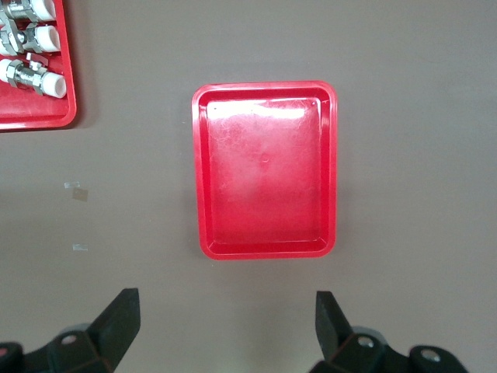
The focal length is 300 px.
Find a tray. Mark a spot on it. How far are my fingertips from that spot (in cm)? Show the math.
Where the fingertips would meet: at (230, 297), depth ≈ 16.4 cm
Tray: at (265, 136), depth ≈ 57.9 cm
Forward = object depth - fingertip depth = 57.9 - 16.4 = 41.5 cm
Right of the fingertips ≈ 3.9 cm
Down from the fingertips ≈ -15.8 cm
Straight-line distance = √(forward² + right² + down²) = √(41.5² + 3.9² + (-15.8)²) = 44.6 cm
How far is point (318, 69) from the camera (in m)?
0.559
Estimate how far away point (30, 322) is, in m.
0.647
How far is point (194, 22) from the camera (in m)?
0.548
